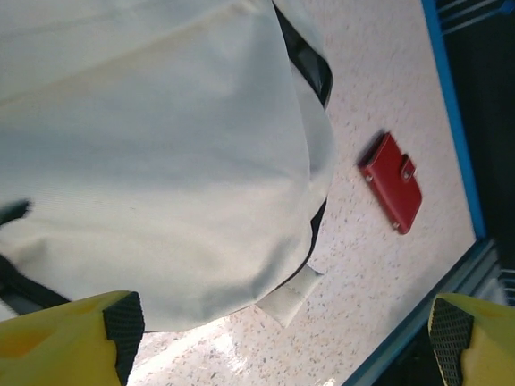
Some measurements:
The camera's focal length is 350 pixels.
If the red wallet were slid sideways to the farther side edge of the photo, which edge would it reach, right or left?
A. left
B. right
A.
Is the horizontal gap from the red wallet to the right edge bigger than half the image width?
A. yes
B. no
B.
Which side, right or left, should the arm veer to avoid clipping the bag seen at [146, 139]?
A. right
B. left
A.
